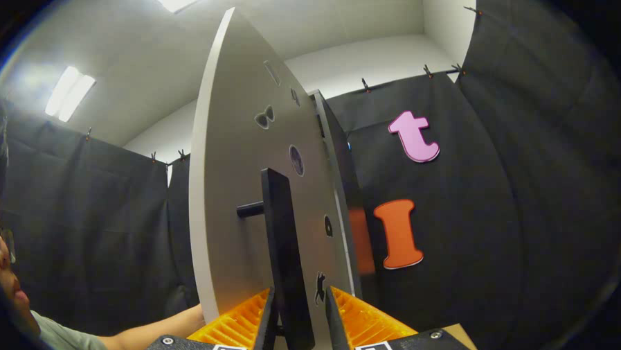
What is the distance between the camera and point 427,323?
0.510 metres

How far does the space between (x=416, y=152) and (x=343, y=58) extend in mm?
1211

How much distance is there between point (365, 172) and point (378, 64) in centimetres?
114.1

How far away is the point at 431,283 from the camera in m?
0.572

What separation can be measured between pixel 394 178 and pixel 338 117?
0.379 metres

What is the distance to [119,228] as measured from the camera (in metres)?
0.919

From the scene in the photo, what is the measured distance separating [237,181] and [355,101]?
0.889 meters

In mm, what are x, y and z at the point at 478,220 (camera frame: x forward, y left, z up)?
(583, -576, -163)

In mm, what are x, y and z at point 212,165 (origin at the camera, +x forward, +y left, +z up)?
(126, 60, 7)

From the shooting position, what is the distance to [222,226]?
11.8cm

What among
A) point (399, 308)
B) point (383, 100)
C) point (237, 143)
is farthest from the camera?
point (383, 100)

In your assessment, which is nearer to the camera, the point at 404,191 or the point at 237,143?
the point at 237,143

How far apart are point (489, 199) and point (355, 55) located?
1.479 metres

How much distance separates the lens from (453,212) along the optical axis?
24.78 inches

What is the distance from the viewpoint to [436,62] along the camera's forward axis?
1.272 m

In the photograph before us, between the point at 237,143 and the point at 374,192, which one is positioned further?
the point at 374,192

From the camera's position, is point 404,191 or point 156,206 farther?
point 156,206

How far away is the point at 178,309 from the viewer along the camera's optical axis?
870mm

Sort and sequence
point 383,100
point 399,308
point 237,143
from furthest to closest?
point 383,100
point 399,308
point 237,143

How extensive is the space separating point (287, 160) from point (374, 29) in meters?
1.971

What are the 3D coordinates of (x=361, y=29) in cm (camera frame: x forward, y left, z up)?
(148.1, -45.3, 141.2)

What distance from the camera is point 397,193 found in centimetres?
72.5

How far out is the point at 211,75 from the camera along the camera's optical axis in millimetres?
155
